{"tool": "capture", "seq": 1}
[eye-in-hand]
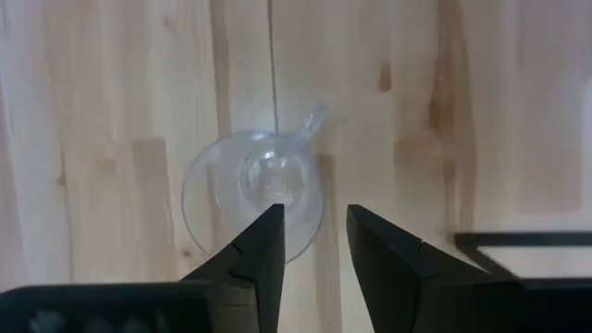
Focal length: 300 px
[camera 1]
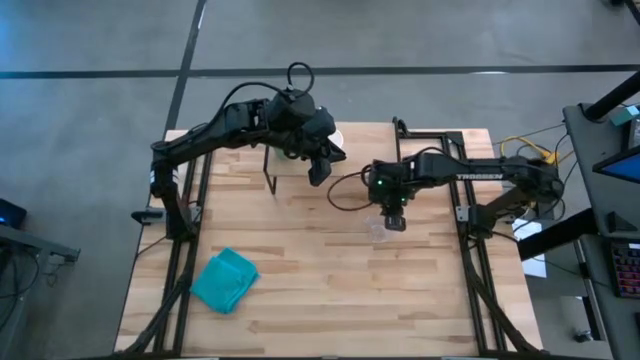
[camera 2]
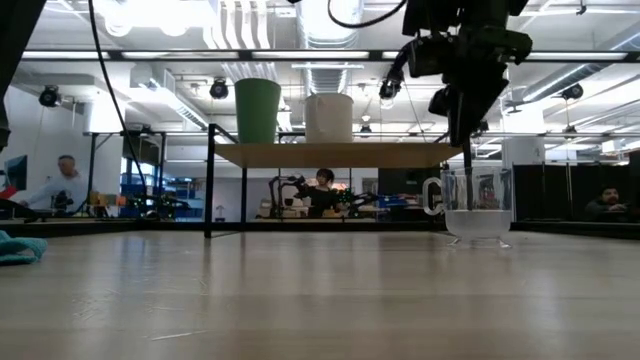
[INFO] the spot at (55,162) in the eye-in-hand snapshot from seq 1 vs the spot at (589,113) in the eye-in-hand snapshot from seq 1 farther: The spot at (55,162) in the eye-in-hand snapshot from seq 1
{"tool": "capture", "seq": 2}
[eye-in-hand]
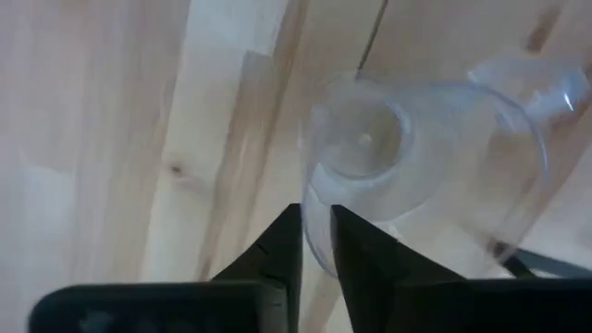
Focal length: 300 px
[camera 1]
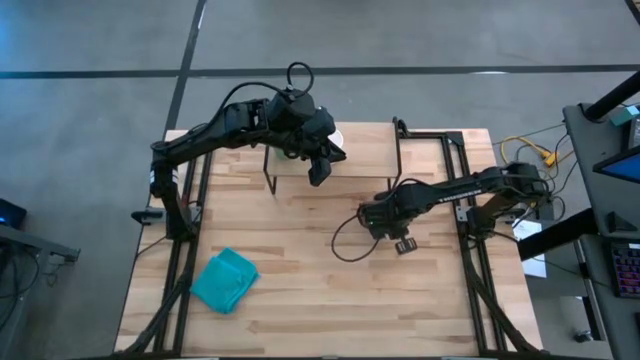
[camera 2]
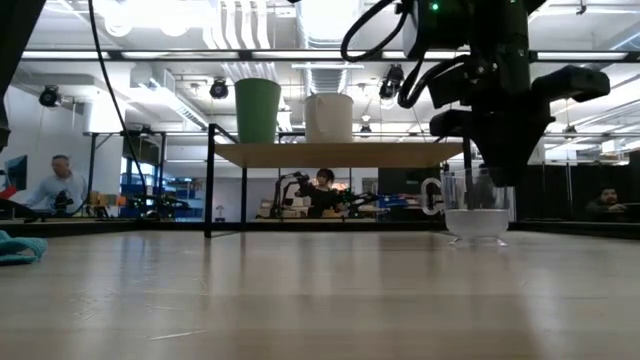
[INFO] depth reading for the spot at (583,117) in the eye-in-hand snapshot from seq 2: 17.0 centimetres
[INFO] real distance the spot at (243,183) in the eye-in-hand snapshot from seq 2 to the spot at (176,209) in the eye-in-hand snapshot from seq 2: 4.4 centimetres
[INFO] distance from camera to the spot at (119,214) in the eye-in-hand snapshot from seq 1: 24.4 centimetres
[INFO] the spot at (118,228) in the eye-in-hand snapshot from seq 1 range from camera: 24.5 centimetres
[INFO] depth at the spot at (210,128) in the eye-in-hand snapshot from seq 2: 16.3 centimetres
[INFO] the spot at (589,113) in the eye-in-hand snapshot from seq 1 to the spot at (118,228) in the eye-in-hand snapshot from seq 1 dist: 36.6 centimetres
